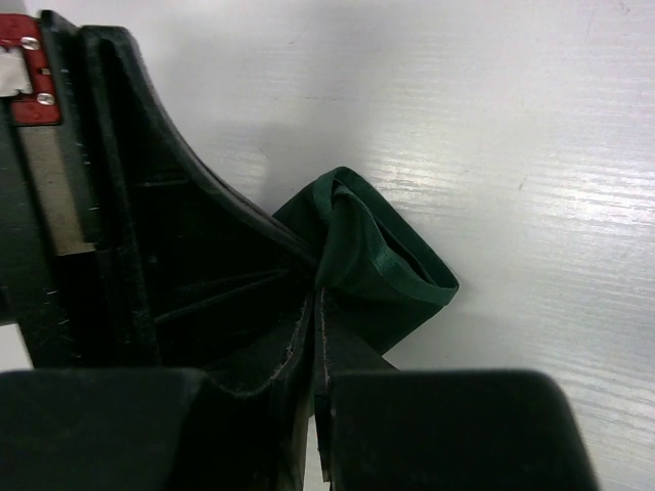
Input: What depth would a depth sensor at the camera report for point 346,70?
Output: 17.5 cm
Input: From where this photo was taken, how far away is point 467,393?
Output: 3.3 cm
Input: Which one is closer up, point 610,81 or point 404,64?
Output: point 610,81
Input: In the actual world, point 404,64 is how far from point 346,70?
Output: 2.6 cm
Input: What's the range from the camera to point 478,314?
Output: 15.9 cm
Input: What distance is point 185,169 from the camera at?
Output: 10.9 cm
